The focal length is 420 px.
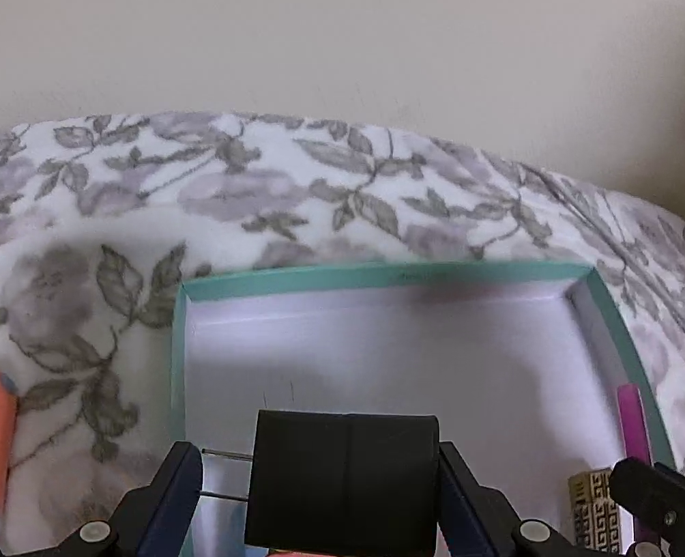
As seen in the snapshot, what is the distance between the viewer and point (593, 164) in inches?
13.58

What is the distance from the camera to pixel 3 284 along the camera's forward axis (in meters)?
0.190

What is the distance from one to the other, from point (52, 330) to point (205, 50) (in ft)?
0.763

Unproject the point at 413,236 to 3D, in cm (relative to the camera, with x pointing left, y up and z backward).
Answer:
(-4.3, 2.6, -25.0)

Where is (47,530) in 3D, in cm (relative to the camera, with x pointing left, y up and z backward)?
(12.5, -10.3, -12.1)

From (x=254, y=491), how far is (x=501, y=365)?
0.149m

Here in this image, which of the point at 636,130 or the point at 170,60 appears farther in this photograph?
the point at 636,130

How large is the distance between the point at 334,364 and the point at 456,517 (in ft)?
0.361

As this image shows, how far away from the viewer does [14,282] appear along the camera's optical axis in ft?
0.627

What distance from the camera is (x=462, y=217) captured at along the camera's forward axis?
0.883 ft

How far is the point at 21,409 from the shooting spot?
0.493 feet

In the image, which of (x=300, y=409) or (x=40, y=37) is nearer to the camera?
(x=300, y=409)

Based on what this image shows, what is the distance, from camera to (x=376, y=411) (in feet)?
0.580

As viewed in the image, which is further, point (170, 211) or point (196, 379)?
point (170, 211)

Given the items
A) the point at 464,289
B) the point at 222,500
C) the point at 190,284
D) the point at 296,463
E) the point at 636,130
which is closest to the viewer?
the point at 296,463

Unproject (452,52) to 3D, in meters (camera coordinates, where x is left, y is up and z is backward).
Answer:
(-0.086, 0.176, -0.284)

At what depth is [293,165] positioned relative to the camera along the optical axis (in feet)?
0.903

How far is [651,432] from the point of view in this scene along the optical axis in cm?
16.7

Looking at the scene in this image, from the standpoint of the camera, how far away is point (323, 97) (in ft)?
1.021

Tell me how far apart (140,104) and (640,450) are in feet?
1.312

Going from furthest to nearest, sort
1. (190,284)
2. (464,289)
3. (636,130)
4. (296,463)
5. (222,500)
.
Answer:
(636,130) > (464,289) > (190,284) > (222,500) > (296,463)

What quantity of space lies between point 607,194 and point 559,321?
19.7 centimetres

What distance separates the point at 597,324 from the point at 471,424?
109mm
